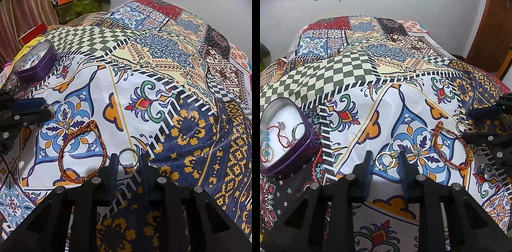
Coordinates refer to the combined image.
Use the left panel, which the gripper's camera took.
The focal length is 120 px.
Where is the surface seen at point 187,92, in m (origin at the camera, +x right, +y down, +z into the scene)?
(0.073, -0.040, 0.125)

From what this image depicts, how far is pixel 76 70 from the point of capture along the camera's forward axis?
0.142 metres

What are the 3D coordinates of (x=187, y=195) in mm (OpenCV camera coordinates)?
(41, 46, 62)

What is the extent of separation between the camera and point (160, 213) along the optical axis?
0.232ft

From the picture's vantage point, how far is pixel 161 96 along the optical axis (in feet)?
0.416

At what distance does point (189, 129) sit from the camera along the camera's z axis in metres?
0.116

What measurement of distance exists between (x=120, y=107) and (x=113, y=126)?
0.071 ft

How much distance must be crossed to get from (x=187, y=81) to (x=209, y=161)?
0.369 feet

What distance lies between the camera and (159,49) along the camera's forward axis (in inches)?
7.10

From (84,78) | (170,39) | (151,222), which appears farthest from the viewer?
(170,39)

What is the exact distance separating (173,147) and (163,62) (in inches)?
4.98

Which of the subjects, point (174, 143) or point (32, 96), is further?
point (32, 96)

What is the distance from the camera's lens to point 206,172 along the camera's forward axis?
0.086m

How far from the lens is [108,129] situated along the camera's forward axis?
129 millimetres

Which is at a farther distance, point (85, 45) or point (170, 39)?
point (170, 39)

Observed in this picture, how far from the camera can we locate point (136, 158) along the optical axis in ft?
0.398

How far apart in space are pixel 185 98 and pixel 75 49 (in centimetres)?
18.4
